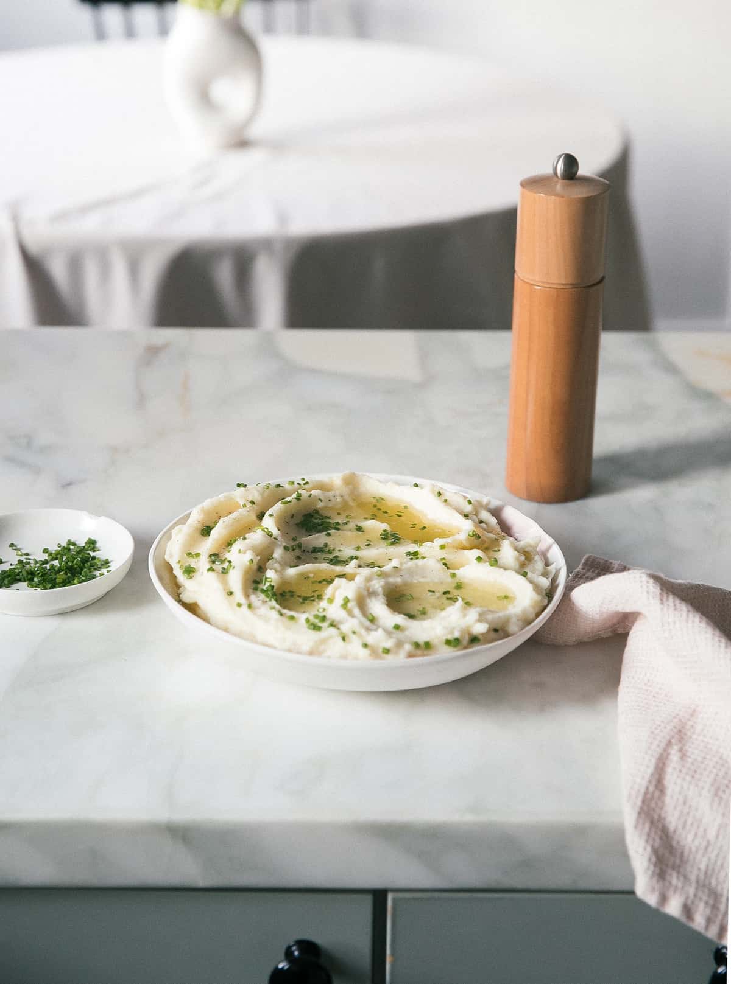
What distance is the white bowl of mashed potatoes @ (360, 579) from the camera at? A rough figure will do.
943 mm

What's the depth of the wooden pepper grinder @ (555, 331) in this frame? A rough figure will do.
1110 mm

If you measured straight from the white bowl of mashed potatoes @ (360, 579) to the wooden pepper grinder @ (555, 331) with a ruler, what would you get? A rough figure will do.
261 mm

Along the viewing direction, how far away is the spot at (550, 686)? A rough figure will do.
949 mm

Estimate how far the spot at (573, 671) lies from the spot at (361, 416) in the physical scene. A rough figure will do.
395 mm

